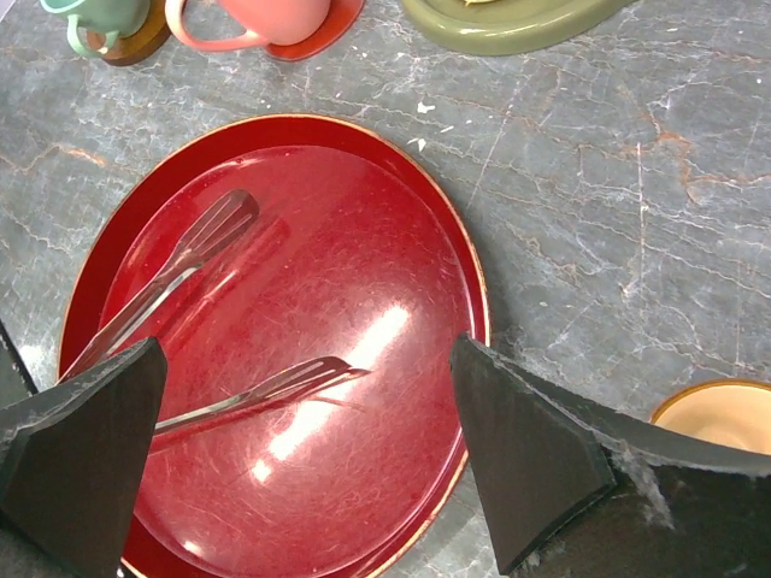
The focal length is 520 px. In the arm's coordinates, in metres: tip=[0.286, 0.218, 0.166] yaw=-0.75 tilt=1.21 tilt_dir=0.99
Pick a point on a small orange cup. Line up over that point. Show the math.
Small orange cup: pixel (748, 416)
Where the gripper would land: (423, 392)
Offset right in the image ≈ 0.127 m
Offset up in the image ≈ -0.017 m
Image right, in the arm's axes = (cos(yaw), sin(yaw)) = (cos(-0.75), sin(-0.75)) = (0.732, -0.682)
Image up, in the arm's axes = (-sin(yaw), cos(yaw)) = (0.682, 0.732)
Move = offset right × image right + offset up × image up = 0.127 × (0.732, -0.682) + (-0.017) × (0.682, 0.732) = (0.081, -0.099) m
Target = tip + move = (0.286, 0.218) + (0.081, -0.099) = (0.367, 0.119) m
Distance to move = √(0.081² + (-0.099)²) = 0.128 m
Lined up already (within 0.02 m)? 0.128 ≥ 0.02, so no
